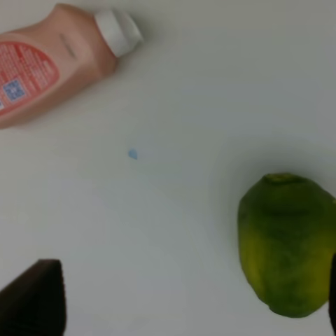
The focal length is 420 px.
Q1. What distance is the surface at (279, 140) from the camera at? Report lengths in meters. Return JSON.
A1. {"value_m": 0.282}

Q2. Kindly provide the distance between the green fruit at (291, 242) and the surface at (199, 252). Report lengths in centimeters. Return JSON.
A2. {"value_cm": 7.9}

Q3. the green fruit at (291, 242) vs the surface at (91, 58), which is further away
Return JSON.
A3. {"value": "surface at (91, 58)"}

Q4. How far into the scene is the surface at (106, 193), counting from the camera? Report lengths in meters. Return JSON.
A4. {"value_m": 0.293}

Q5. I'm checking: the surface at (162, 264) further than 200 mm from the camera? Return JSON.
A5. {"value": true}

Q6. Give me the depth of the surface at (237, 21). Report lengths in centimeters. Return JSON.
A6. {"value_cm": 28.3}

